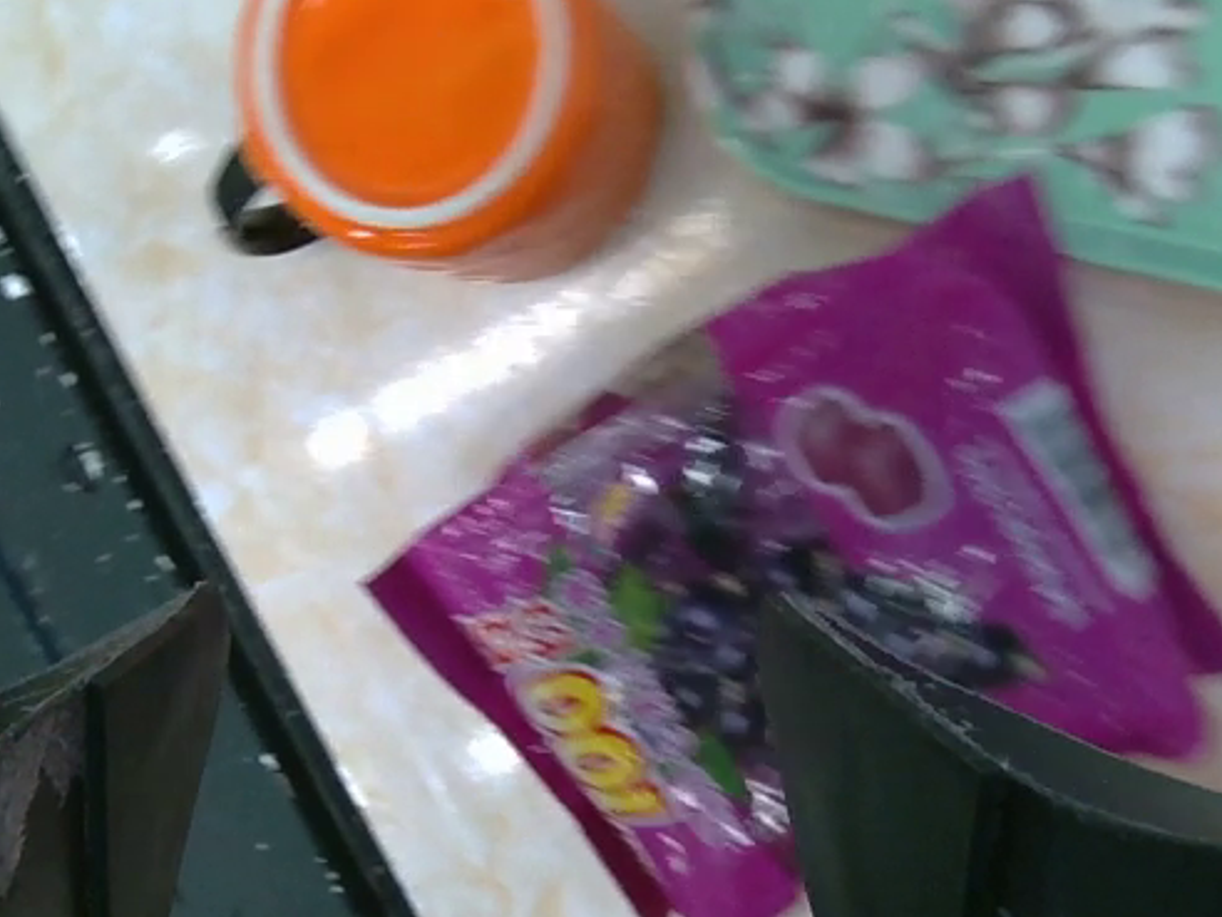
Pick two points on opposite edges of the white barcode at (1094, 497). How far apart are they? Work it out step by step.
Real size ≈ 5.0 cm
Edge pixels: (1026, 388), (1151, 588)
Apparent size = √((1151 - 1026)² + (588 - 388)²) = 236 px
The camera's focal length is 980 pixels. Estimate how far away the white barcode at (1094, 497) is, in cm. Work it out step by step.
Depth = focal length · real size / apparent size = 980 · 5.0 / 236 = 20.8 cm
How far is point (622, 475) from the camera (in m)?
0.229
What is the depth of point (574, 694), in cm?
23.7
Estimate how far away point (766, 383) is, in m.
0.215
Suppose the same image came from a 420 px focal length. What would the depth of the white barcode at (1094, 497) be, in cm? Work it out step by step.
Depth = focal length · real size / apparent size = 420 · 5.0 / 236 = 8.9 cm
